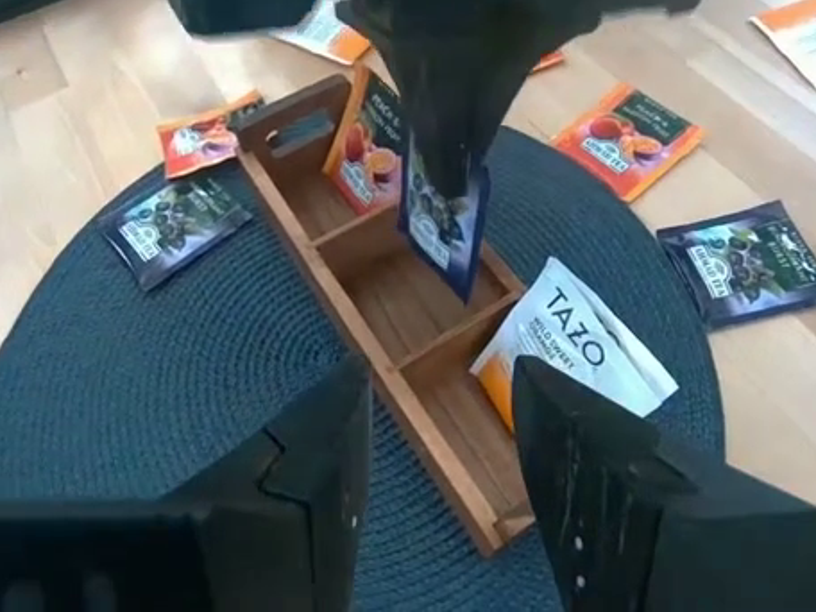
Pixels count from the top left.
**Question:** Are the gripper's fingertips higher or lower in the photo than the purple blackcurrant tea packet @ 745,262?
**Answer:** The gripper's fingertips are lower in the photo.

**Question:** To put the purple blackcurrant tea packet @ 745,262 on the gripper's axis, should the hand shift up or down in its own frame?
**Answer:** It's down in the gripper's frame.

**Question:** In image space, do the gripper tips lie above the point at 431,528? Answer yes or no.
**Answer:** Yes.

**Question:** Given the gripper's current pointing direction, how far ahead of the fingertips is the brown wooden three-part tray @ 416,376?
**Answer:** The brown wooden three-part tray @ 416,376: 5.8 inches.

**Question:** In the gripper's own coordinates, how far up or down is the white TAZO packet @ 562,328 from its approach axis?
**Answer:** The gripper should go 1.6 inches down.

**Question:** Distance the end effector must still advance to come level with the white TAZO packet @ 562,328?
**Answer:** That'd be 4.6 inches.

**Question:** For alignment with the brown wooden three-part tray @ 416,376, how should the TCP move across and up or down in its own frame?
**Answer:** It's 0.1 inches left and 3.1 inches down.

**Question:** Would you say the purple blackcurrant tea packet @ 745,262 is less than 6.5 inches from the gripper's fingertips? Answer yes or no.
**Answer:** no

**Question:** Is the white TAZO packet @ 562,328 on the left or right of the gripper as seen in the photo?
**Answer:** Confirmed: right.

